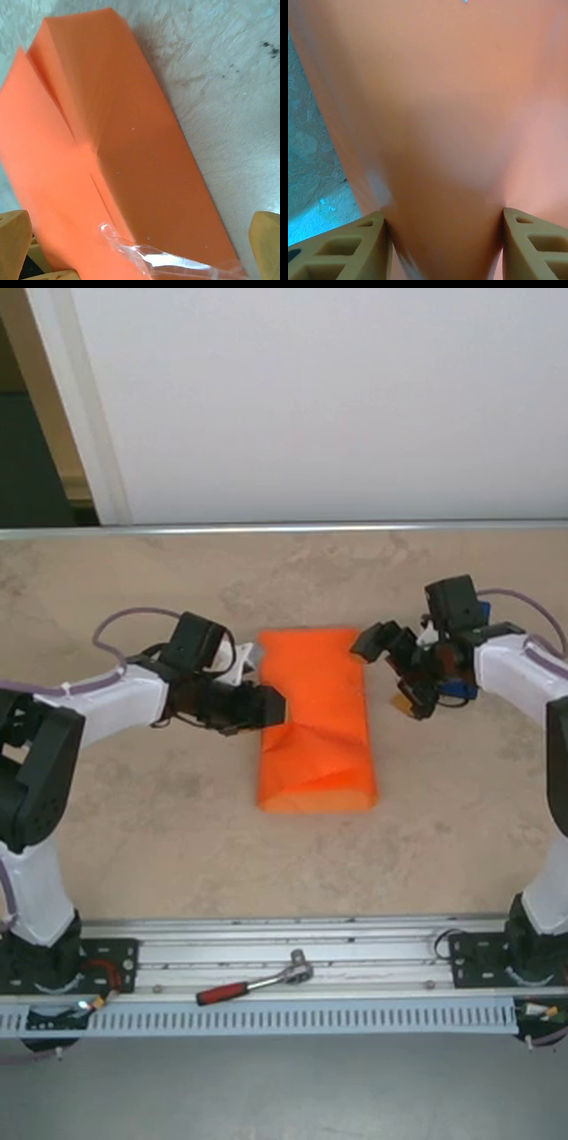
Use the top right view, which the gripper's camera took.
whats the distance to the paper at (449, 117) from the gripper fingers About 4.3 centimeters straight-line.
